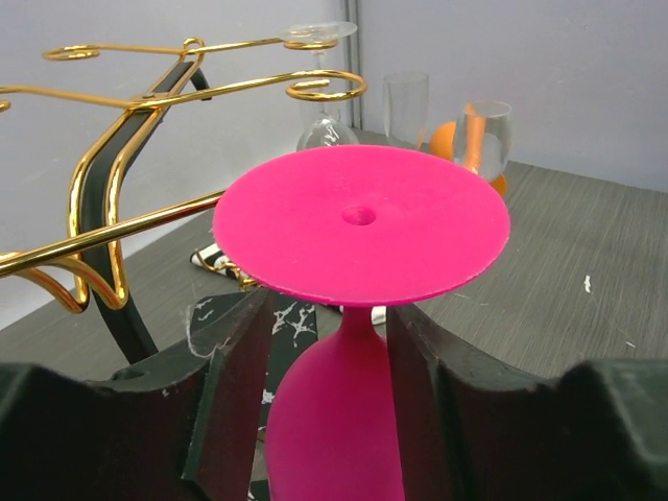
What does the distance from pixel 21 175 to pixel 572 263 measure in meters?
0.69

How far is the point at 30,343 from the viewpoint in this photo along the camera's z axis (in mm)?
475

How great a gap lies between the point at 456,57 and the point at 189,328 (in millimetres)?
676

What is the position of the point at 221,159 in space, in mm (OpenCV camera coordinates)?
(-197, -164, 717)

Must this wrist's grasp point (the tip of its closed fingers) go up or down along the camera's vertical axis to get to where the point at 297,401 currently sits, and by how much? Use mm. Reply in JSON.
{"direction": "down", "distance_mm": 36}

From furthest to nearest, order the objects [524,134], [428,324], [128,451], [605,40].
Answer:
[524,134], [605,40], [428,324], [128,451]

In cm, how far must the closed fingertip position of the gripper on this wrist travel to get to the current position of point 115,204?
9.0

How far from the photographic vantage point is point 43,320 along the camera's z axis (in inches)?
19.87

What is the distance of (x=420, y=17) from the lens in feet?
2.52

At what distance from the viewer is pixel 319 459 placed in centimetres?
13.5

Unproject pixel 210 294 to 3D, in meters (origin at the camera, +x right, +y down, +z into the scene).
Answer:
(-0.156, 0.053, 0.516)

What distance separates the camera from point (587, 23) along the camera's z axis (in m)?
0.62

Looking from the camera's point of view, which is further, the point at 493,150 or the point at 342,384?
the point at 493,150

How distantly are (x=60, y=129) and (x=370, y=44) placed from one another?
0.62 meters

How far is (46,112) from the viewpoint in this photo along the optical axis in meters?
0.49

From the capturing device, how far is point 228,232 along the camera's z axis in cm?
10.4

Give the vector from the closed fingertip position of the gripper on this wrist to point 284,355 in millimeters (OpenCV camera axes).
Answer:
(-47, 86, 260)

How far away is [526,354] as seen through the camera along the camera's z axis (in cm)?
41.0

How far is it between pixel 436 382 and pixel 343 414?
6.6cm

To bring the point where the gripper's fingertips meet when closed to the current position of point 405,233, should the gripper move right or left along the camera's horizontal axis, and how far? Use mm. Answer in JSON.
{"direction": "right", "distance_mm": 20}

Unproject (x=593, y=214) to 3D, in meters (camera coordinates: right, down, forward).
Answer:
(0.378, -0.055, 0.593)

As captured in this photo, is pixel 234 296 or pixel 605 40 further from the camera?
pixel 605 40

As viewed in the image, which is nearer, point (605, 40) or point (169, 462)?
point (169, 462)

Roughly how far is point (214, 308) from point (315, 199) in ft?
1.26

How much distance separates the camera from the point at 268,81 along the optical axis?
0.832ft

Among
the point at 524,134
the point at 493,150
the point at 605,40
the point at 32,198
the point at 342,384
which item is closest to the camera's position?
the point at 342,384

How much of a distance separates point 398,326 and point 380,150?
57 mm
